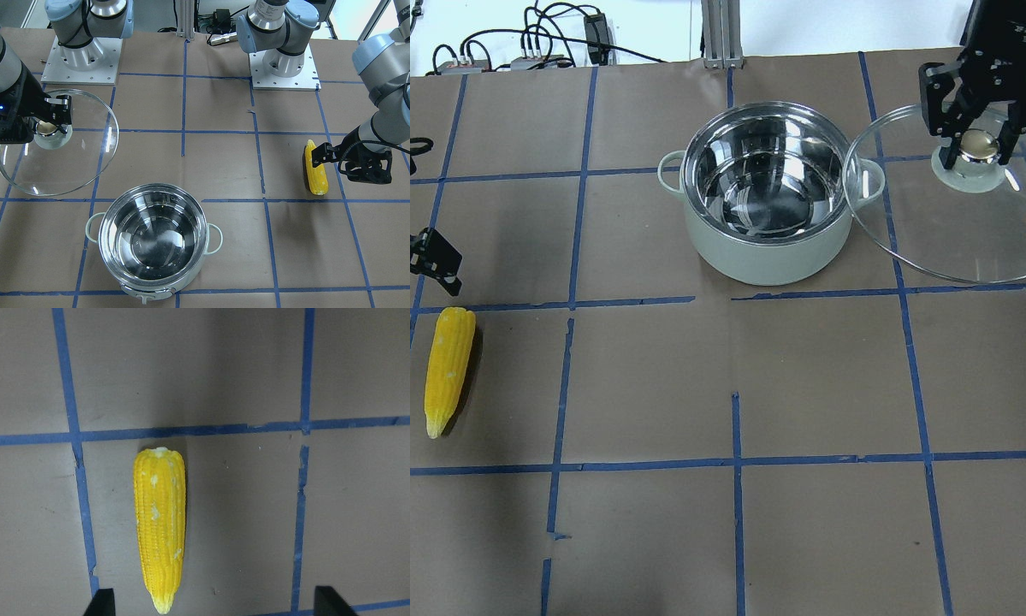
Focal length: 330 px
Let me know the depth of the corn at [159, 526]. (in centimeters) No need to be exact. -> 32 centimetres
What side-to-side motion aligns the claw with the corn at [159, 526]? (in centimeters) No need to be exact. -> left by 4 centimetres
